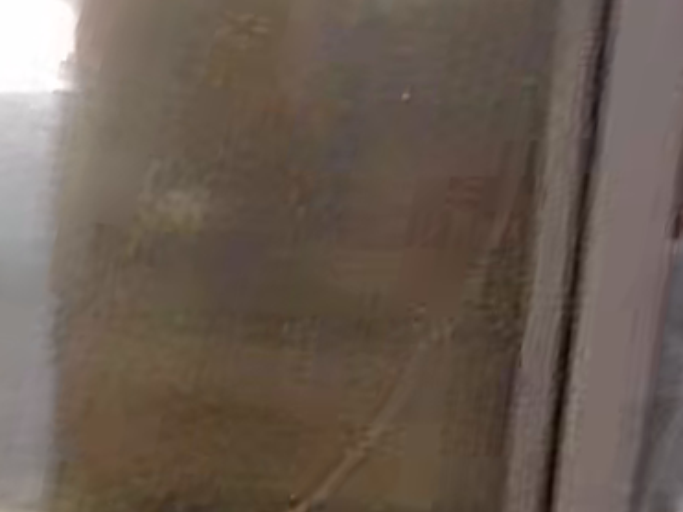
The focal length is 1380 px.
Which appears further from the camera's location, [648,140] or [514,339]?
[514,339]

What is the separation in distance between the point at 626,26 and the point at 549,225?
13.9 cm

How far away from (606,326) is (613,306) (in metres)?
0.014

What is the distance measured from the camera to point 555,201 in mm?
904

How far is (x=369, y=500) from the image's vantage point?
100.6cm

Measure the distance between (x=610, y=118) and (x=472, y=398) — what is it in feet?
0.738

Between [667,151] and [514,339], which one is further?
[514,339]

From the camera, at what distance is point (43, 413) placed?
100.3cm

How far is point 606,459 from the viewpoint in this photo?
35.57 inches

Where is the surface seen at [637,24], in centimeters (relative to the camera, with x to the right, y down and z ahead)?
(18.5, -14.4, 85.5)

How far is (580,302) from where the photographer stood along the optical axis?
89.3 cm

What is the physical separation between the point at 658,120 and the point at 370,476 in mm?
339

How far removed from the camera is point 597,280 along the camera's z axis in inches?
34.81

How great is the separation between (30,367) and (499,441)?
1.101 ft

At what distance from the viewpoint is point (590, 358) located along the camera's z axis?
89.4 cm

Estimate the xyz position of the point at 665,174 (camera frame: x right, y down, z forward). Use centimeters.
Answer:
(20.1, -5.1, 85.0)

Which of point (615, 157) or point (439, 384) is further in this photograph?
point (439, 384)

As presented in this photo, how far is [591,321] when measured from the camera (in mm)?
890

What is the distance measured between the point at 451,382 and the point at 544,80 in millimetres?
222

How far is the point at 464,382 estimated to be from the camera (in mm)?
969

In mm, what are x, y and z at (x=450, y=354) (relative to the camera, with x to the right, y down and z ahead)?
(78, 70, 982)
